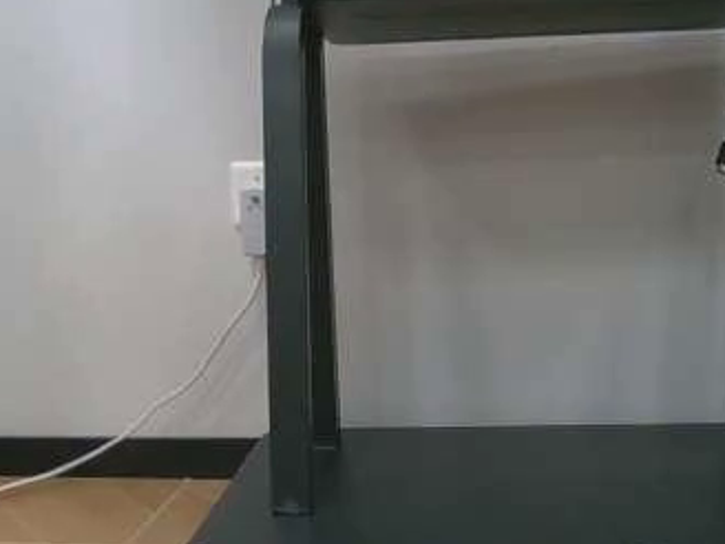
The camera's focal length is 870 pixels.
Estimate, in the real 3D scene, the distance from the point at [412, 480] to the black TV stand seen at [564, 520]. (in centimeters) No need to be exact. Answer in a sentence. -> The straight-line distance between the point at [412, 480] and the black TV stand seen at [564, 520] is 19 cm.
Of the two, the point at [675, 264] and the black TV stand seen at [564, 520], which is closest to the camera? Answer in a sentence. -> For the point at [675, 264] versus the black TV stand seen at [564, 520], closer to the camera is the black TV stand seen at [564, 520].
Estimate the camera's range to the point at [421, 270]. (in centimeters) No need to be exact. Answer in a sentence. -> From the lens, the point at [421, 270] is about 114 cm away.
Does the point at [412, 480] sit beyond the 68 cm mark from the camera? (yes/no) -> yes
